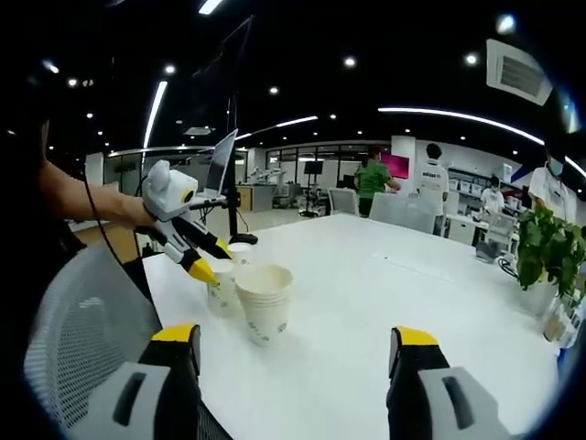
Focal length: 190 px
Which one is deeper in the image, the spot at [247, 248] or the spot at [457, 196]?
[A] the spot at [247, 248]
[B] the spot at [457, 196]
B
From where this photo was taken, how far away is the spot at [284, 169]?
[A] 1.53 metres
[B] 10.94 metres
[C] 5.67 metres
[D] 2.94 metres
C
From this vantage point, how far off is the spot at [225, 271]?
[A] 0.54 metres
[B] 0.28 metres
B
